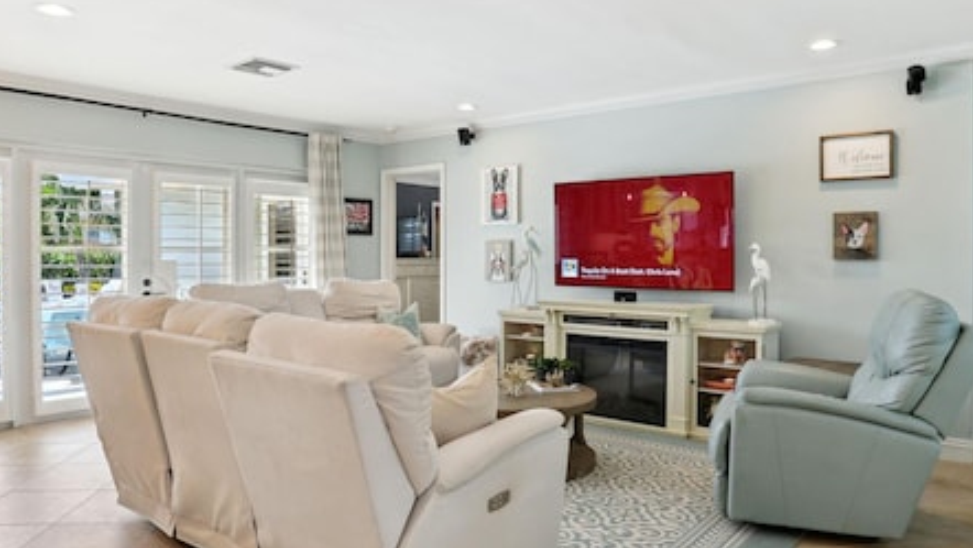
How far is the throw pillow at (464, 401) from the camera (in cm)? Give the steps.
Edges: (495, 356), (438, 444)
Real size: about 35.0 cm
Size in pixels = sqrt((495 - 438)^2 + (444 - 356)^2) = 105 px
Focal length: about 720 px
Distance = focal length * real size / size in pixels = 720 * 35.0 / 105 = 240.0 cm
